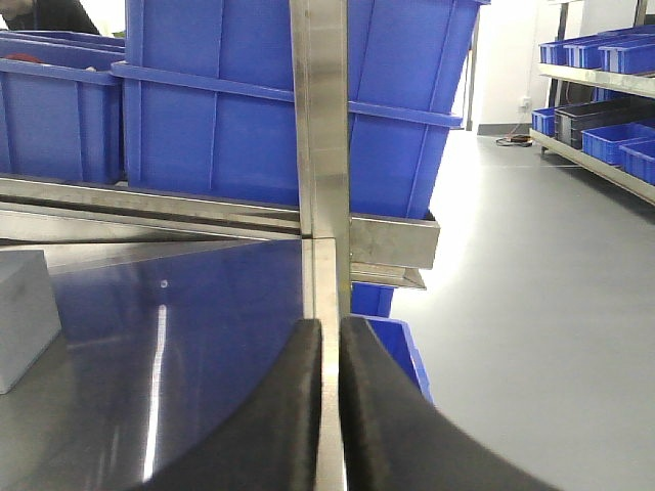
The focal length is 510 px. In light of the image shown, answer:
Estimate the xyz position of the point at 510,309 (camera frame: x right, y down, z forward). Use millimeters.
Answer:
(737, 309, 2009)

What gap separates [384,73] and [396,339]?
0.745 meters

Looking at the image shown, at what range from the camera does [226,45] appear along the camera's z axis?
0.671m

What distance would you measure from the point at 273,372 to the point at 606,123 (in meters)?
4.090

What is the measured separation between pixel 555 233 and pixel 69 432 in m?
2.809

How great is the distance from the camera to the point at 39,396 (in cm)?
36.7

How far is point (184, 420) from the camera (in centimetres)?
34.3

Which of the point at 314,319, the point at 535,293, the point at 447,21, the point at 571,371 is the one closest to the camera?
the point at 314,319

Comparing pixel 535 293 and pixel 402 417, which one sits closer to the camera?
pixel 402 417

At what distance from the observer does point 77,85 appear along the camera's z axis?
2.256 ft

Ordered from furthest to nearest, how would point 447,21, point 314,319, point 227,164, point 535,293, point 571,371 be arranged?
point 535,293 → point 571,371 → point 227,164 → point 447,21 → point 314,319

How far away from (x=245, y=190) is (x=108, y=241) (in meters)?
0.196

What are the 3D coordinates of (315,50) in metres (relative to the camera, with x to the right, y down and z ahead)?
(-0.010, -0.206, 0.575)

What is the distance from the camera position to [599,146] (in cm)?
331.8

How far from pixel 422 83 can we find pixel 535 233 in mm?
2325

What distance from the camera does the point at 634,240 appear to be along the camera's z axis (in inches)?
103.28

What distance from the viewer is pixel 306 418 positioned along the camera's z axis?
7.5cm

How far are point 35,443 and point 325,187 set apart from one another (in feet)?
1.348

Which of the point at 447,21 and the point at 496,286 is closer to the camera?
the point at 447,21

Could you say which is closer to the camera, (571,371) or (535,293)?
(571,371)

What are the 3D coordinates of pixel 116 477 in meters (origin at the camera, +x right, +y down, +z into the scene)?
(-0.122, 0.144, 0.299)

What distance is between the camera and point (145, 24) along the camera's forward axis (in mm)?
664

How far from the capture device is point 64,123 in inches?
27.91
